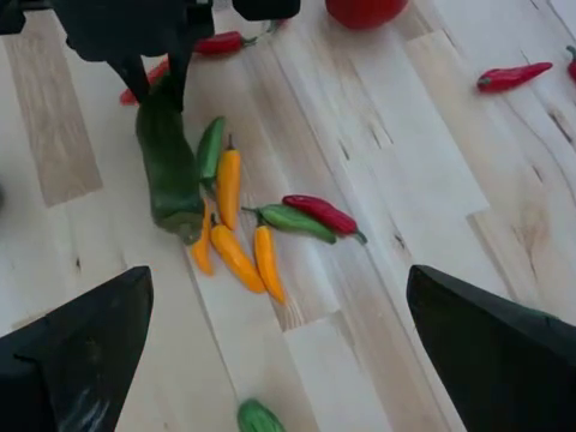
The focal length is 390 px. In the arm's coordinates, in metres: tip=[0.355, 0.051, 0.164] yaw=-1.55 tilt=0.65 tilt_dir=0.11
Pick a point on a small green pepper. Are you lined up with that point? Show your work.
Small green pepper: pixel (281, 215)
Where the gripper would land if lowered vertically: (276, 314)
Error right in the picture ~ 0.004 m
Error up in the picture ~ 0.068 m
Picture right, in the arm's axes = (cos(yaw), sin(yaw)) = (cos(-1.55), sin(-1.55)) = (0.021, -1.000)
Picture up, in the arm's axes = (-sin(yaw), cos(yaw)) = (1.000, 0.021)
Move = error right * picture right + error up * picture up = 0.004 * (0.021, -1.000) + 0.068 * (1.000, 0.021) = (0.068, -0.003) m
Target = tip + move = (0.355, 0.051) + (0.068, -0.003) = (0.423, 0.048) m
Distance to move = sqrt(0.068**2 + (-0.003)**2) = 0.068 m
Lined up (within 0.02 m)? 0.068 >= 0.02, so no
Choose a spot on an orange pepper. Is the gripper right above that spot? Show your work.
Orange pepper: pixel (231, 163)
Where the gripper would land if lowered vertically: (276, 314)
Error right in the picture ~ -0.031 m
Error up in the picture ~ 0.107 m
Picture right, in the arm's axes = (cos(yaw), sin(yaw)) = (cos(-1.55), sin(-1.55)) = (0.021, -1.000)
Picture up, in the arm's axes = (-sin(yaw), cos(yaw)) = (1.000, 0.021)
Move = error right * picture right + error up * picture up = -0.031 * (0.021, -1.000) + 0.107 * (1.000, 0.021) = (0.106, 0.033) m
Target = tip + move = (0.355, 0.051) + (0.106, 0.033) = (0.461, 0.084) m
Distance to move = sqrt(0.106**2 + 0.033**2) = 0.111 m
Lined up (within 0.02 m)? 0.111 >= 0.02, so no
